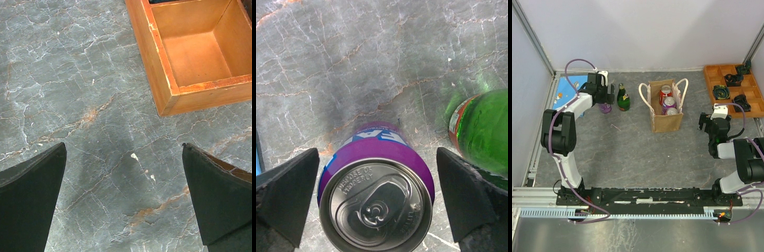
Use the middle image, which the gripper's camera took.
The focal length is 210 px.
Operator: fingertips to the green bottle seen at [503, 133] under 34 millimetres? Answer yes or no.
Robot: no
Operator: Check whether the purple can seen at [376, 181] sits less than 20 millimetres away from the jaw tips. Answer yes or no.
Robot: no
